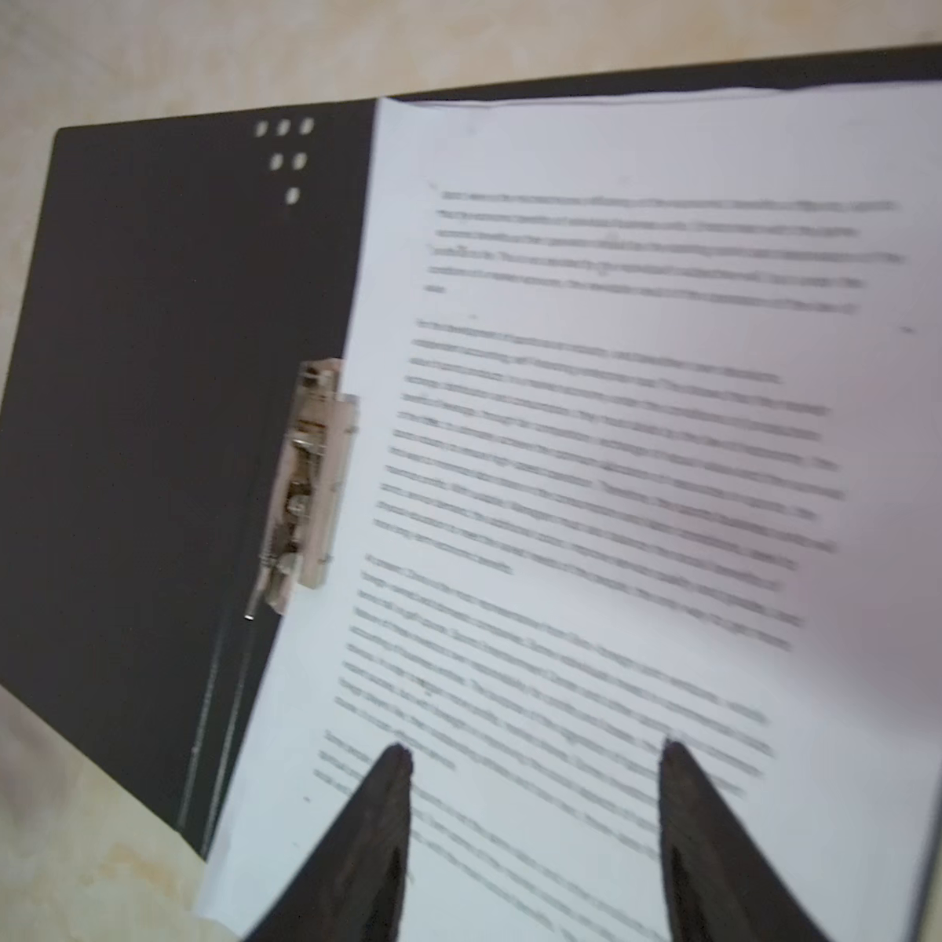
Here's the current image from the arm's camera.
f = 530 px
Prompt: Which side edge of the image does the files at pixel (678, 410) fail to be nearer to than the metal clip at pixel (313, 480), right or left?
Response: left

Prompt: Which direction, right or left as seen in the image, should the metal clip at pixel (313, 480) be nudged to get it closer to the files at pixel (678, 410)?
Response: right

